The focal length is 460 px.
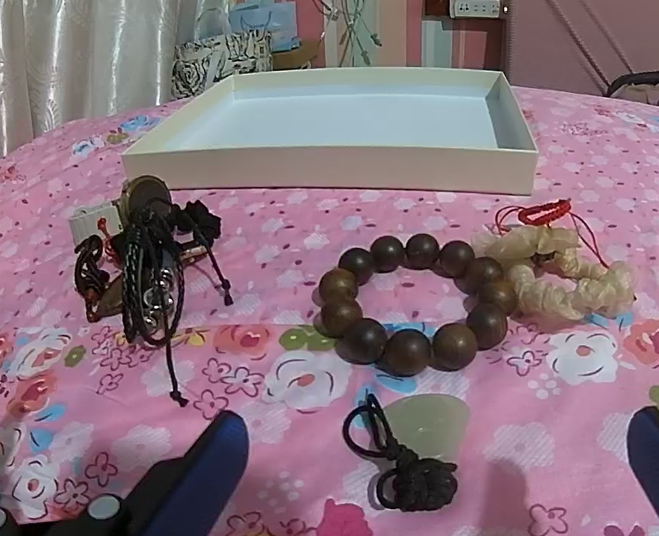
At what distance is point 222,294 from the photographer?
250 mm

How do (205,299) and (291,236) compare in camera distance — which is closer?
(205,299)

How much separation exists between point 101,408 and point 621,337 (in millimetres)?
248

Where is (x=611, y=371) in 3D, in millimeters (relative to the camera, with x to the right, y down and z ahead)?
(121, 46, 170)

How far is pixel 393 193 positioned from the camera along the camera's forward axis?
12.58 inches

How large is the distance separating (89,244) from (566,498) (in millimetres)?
288

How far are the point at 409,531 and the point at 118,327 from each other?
0.603ft

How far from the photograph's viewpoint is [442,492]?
0.446 ft

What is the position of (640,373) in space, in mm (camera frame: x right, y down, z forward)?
(135, 47, 165)

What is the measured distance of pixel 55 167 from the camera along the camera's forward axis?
430 millimetres

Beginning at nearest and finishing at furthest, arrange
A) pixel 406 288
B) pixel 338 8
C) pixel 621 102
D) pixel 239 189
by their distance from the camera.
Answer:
1. pixel 406 288
2. pixel 239 189
3. pixel 621 102
4. pixel 338 8

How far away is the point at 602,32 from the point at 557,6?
153mm

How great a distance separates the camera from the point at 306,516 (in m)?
0.14

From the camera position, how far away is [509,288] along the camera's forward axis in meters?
0.20

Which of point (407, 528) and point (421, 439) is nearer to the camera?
point (407, 528)

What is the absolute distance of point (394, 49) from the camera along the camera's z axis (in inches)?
49.60

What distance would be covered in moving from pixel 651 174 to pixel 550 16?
0.99m

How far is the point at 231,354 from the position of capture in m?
0.21

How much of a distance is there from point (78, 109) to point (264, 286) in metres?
0.70

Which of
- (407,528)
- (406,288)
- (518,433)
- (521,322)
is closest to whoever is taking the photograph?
(407,528)

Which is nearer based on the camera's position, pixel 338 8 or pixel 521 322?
pixel 521 322

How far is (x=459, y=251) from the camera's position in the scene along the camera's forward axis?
235 mm

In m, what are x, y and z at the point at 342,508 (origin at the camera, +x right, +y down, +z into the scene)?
(0.001, 0.082, 0.143)
